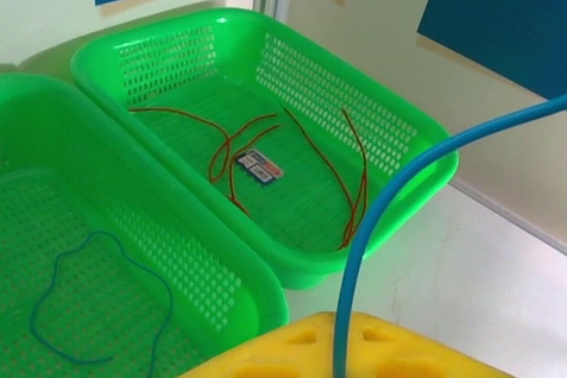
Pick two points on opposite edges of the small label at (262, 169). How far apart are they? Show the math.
True size ≈ 5.1 cm
Endpoints: (242, 153), (275, 179)
Size in the image = √((275 − 242)² + (179 − 153)²) = 42 px
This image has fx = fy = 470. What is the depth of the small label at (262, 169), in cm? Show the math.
Distance = focal length × true size ÷ size in the image = 470 × 5.1 ÷ 42 = 57.1 cm
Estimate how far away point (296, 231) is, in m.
0.489
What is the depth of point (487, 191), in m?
0.670
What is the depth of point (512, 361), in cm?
43.8
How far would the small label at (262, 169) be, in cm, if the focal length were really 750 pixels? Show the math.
Distance = focal length × true size ÷ size in the image = 750 × 5.1 ÷ 42 = 91.1 cm
